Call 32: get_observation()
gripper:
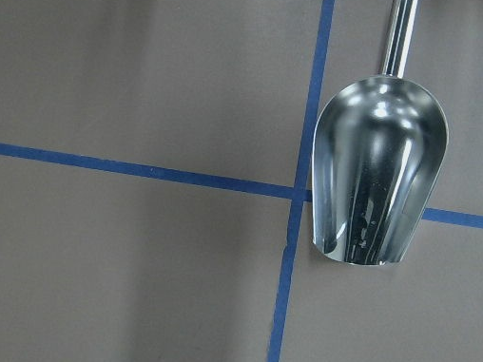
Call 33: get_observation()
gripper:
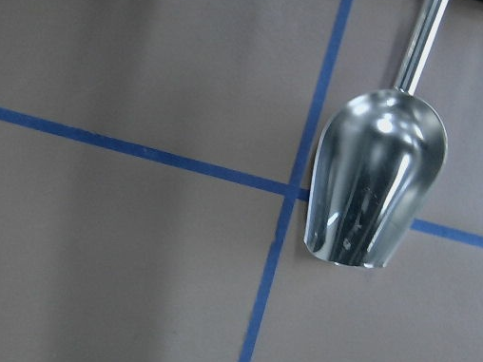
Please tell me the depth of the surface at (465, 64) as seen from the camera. 372 millimeters.
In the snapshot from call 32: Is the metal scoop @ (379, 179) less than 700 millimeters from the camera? Yep.
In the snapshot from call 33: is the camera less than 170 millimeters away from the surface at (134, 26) Nope.
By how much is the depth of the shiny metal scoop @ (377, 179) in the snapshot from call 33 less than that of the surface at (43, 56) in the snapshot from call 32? 53 millimeters.
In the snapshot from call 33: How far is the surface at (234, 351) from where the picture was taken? 368 millimeters.
